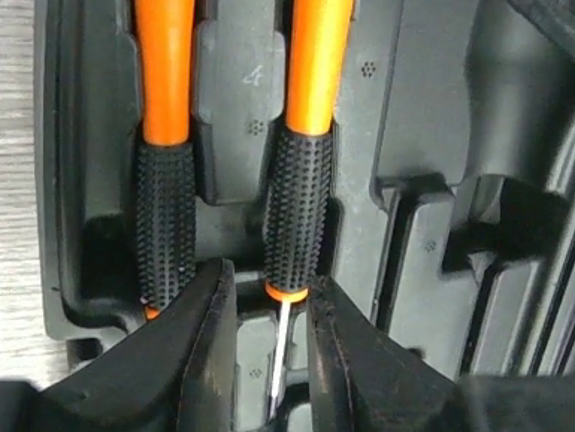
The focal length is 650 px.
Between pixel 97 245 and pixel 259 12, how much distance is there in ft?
0.195

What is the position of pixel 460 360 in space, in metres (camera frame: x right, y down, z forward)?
(0.055, 0.046, 0.206)

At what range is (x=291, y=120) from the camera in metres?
0.137

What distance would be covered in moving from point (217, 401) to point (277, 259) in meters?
0.060

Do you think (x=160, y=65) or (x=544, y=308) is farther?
(x=544, y=308)

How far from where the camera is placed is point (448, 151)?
170mm

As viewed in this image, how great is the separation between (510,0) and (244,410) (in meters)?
0.128

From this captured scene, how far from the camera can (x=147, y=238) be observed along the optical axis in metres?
0.140

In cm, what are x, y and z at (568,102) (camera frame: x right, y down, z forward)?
(7.2, -2.9, 16.5)

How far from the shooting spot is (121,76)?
122 mm

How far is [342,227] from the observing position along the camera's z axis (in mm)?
160

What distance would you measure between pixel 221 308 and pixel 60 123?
47mm

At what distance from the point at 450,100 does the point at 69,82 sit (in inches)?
3.67

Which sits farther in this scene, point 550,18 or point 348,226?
point 348,226

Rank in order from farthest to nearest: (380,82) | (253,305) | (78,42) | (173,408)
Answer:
(253,305) → (380,82) → (78,42) → (173,408)

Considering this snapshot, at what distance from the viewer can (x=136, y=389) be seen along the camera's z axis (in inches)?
3.00

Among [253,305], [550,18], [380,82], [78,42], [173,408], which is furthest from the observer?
[253,305]

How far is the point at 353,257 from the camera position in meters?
0.166

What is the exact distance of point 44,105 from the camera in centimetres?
11.5

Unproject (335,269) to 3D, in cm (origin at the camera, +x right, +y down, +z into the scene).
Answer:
(1.2, 1.4, 16.6)

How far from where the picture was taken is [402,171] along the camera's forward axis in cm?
16.9

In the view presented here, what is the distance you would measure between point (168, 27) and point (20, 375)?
11.2 centimetres

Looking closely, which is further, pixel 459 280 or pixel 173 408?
pixel 459 280
